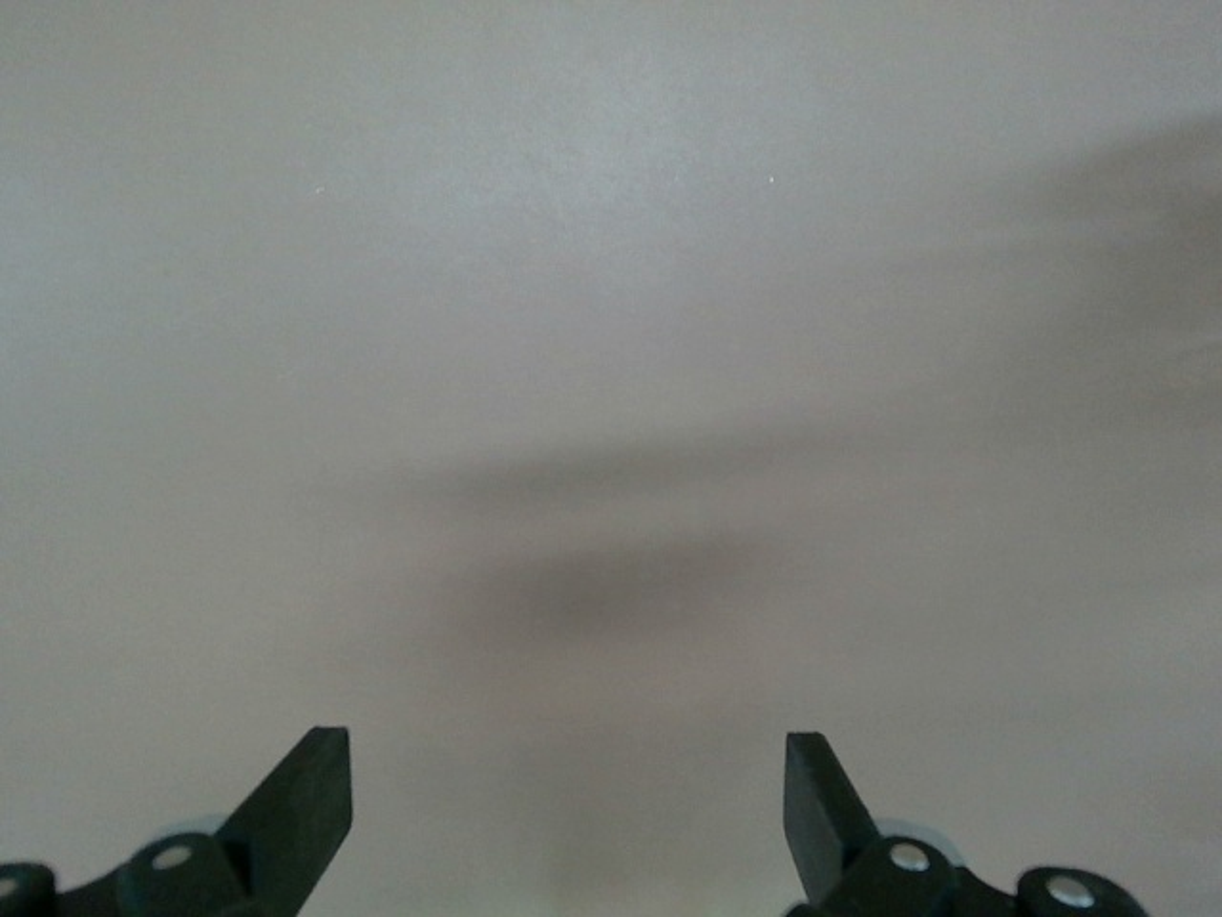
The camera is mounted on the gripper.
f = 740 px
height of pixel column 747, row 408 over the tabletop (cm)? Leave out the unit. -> 0.0
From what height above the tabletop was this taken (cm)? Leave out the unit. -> 47.2
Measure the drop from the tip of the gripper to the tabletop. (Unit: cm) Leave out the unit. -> 32.9
